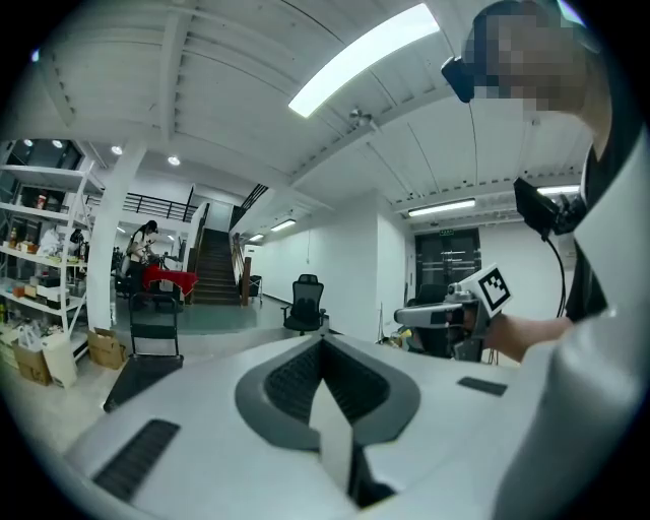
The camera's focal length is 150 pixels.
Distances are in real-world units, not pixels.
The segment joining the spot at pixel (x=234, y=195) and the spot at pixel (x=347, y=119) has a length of 875 centimetres.
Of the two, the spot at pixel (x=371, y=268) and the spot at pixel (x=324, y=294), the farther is the spot at pixel (x=324, y=294).
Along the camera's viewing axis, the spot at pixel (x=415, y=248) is 426 centimetres out.
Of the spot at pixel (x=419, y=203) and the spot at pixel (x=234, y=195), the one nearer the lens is the spot at pixel (x=419, y=203).
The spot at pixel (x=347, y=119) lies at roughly 131 centimetres from the camera.
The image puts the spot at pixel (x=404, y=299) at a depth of 350 centimetres.
